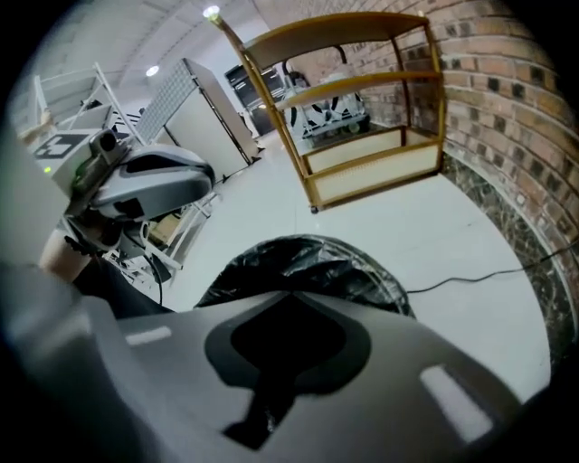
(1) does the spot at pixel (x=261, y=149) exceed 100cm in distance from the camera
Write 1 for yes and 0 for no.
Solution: 1
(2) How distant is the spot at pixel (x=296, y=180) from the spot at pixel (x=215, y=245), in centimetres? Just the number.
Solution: 70.7
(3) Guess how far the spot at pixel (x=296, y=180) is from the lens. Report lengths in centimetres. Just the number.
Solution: 94.2
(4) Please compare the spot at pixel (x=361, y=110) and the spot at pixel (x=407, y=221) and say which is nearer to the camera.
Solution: spot at pixel (x=407, y=221)
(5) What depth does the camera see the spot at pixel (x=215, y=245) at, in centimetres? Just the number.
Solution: 83.0
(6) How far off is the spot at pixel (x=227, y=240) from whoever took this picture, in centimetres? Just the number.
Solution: 80.0
